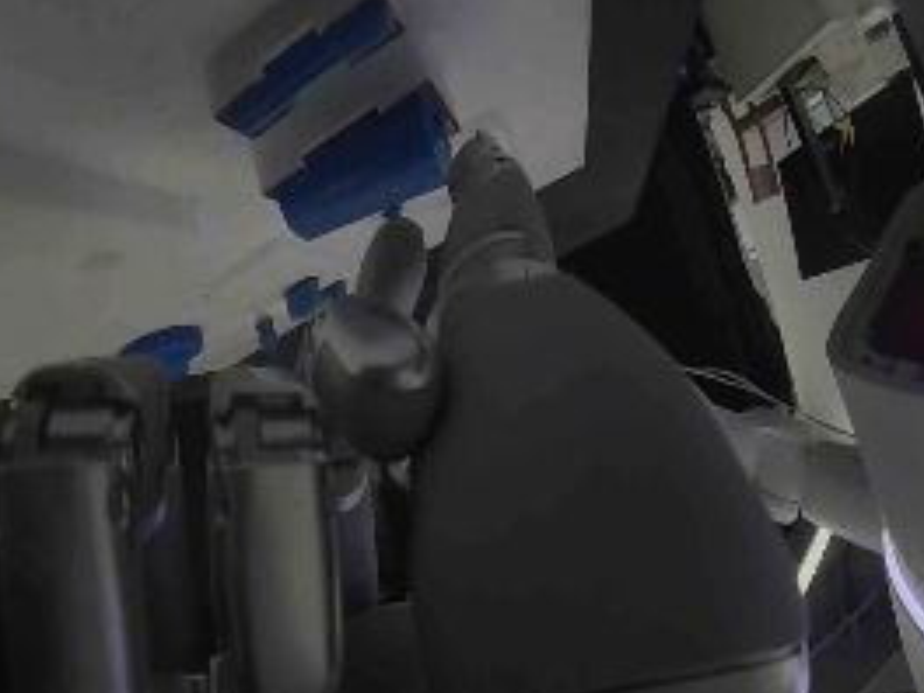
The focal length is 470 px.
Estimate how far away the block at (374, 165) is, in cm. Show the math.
Actual size: about 6.3 cm
Endpoints: (282, 212), (451, 127)
Size in pixels = sqrt((451 - 282)^2 + (212 - 127)^2) = 189 px
Depth = focal length * actual size / size in pixels = 470 * 6.3 / 189 = 15.7 cm
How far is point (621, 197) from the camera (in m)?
0.558
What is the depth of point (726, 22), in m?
1.103
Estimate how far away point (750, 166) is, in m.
2.264
